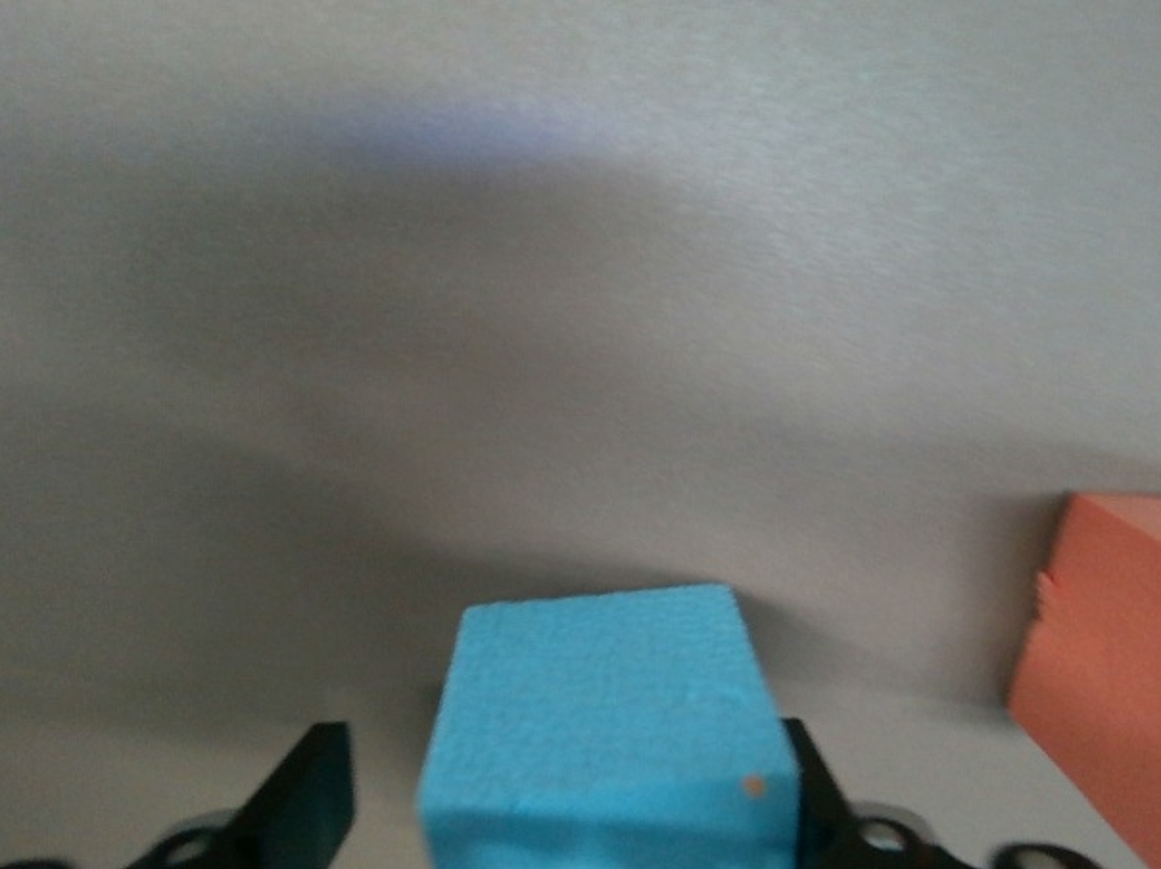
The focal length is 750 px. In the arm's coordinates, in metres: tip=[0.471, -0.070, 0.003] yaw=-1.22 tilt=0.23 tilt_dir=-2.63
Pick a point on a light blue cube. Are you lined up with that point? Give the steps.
Light blue cube: pixel (605, 751)
Going straight down, the gripper lands at: (560, 707)
Gap right in the image ≈ 0.009 m
Gap up in the image ≈ 0.028 m (measured in the arm's xy plane; from this camera angle, the point appears below the landing spot)
Image right, in the arm's axes = (cos(yaw), sin(yaw)) = (cos(-1.22), sin(-1.22)) = (0.344, -0.939)
Image up, in the arm's axes = (-sin(yaw), cos(yaw)) = (0.939, 0.344)
Move = gap right × image right + gap up × image up = 0.009 × (0.344, -0.939) + 0.028 × (0.939, 0.344) = (0.029, 0.001) m
Goal = tip + move = (0.471, -0.070) + (0.029, 0.001) = (0.500, -0.069) m
Length of the move = √(0.029² + 0.001²) = 0.029 m
Lined up (within 0.02 m)? 0.029 ≥ 0.02, so no
